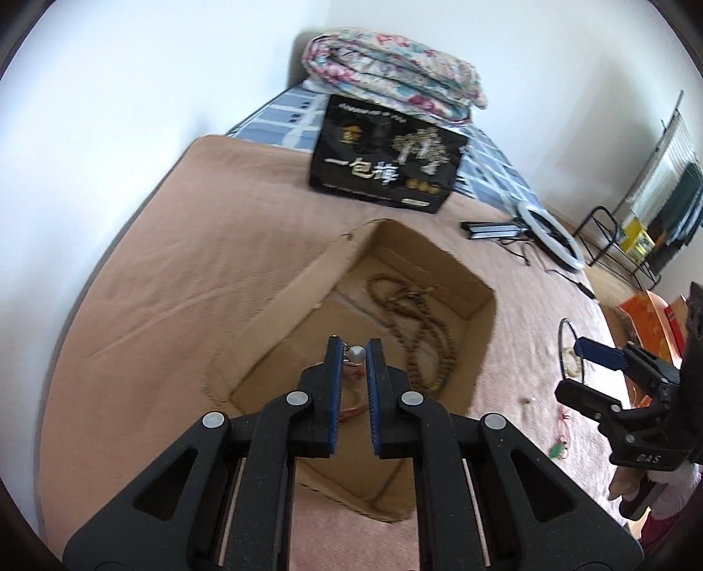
How far from the camera would you say the black printed bag at x=387, y=171 is (inches)? Somewhere near 15.4 inches.
closest to cam between the open cardboard box at x=281, y=303 and the loose pearl at x=526, y=400? The open cardboard box, by the look of it.
depth from camera for the spot at pixel x=581, y=245
(in inches) Somewhere near 59.0 inches.
Which has the larger depth value, the spot at pixel x=218, y=110 or the spot at pixel x=398, y=124? The spot at pixel x=218, y=110 sits farther back.
Which is nearer to the camera, would you say: the spot at pixel x=333, y=460 or the spot at pixel x=284, y=55? The spot at pixel x=333, y=460 is closer to the camera.
